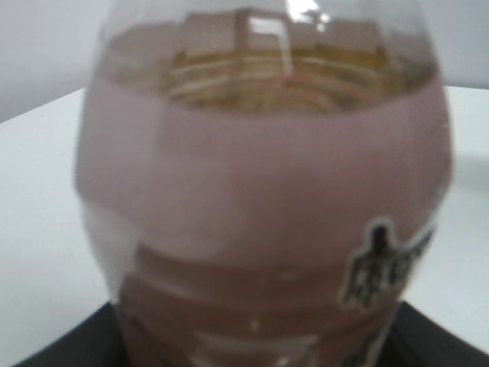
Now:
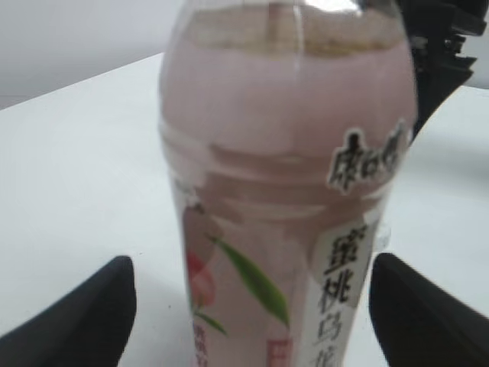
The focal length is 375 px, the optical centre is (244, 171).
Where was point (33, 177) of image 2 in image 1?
out of view
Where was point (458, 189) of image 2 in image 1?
[452, 191]
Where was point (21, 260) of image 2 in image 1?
out of view
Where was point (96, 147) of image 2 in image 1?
[57, 182]
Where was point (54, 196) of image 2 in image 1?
[10, 246]
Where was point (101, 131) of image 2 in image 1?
[62, 163]
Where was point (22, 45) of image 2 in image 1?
out of view
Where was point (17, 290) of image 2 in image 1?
out of view
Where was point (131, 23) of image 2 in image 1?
[91, 42]
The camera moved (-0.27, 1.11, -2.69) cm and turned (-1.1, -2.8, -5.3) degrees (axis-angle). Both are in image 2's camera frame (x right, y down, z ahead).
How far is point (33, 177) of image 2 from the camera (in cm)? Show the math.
In image 1: out of view, so can't triangulate
Depth by eye ≈ 29.2 cm
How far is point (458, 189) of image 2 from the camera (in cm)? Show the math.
In image 1: (452, 191)
Lens distortion: small
With the camera's turn undone = (452, 191) rotated by (1.1, 2.8, 5.3) degrees = (474, 205)
Disparity in x = 474 - 458 = 16 px
Pixels from centre = 474 - 244 = 230 px
Depth = (focal length × move right - pixels from centre × move ahead) / disparity = (375 × (-0.27) - 230 × (-2.69)) / 16 = (-101.25 - (-618.7)) / 16 = 517.45 / 16 = 32.3 cm
